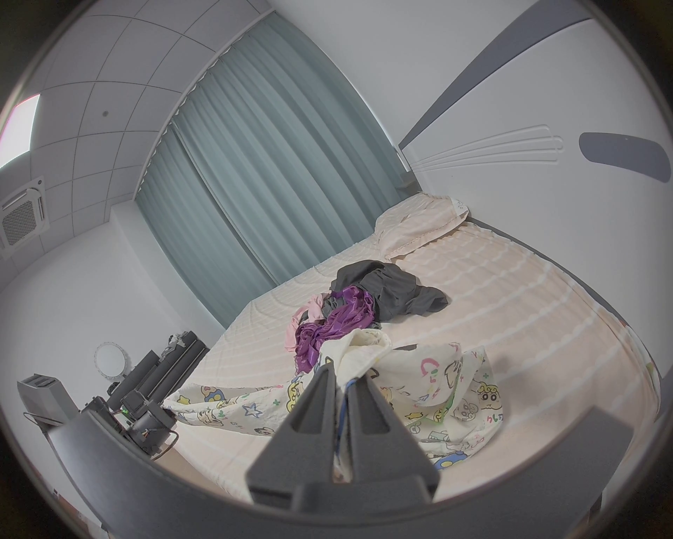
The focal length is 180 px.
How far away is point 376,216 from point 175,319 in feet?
10.486

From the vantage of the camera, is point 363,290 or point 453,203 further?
point 453,203

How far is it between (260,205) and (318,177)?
2.144 ft

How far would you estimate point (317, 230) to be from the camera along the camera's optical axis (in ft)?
5.607

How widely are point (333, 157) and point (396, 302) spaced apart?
4.730ft

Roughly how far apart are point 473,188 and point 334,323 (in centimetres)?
62.1

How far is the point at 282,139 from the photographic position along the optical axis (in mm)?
1375

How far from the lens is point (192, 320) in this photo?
7.575 feet

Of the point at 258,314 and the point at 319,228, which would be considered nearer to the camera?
the point at 258,314

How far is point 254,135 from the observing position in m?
1.380

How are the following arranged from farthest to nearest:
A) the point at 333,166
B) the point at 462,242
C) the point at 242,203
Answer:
the point at 242,203 > the point at 333,166 > the point at 462,242

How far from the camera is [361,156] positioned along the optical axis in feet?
4.642

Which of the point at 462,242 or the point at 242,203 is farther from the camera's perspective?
the point at 242,203

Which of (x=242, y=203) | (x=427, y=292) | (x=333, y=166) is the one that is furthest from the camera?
(x=242, y=203)

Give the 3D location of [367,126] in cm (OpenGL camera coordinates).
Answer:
(26.9, 121.0, -128.2)

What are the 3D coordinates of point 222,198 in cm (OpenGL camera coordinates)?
(-123.9, 78.2, -170.2)

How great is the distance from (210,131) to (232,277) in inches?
68.41

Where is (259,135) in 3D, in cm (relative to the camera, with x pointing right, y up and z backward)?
(-71.8, 125.1, -137.7)

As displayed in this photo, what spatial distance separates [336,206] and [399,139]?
0.759m

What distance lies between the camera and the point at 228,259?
6.678 ft

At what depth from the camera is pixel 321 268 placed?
1.345 meters

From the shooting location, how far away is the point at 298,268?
1.930 meters

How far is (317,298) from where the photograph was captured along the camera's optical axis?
66.8 centimetres
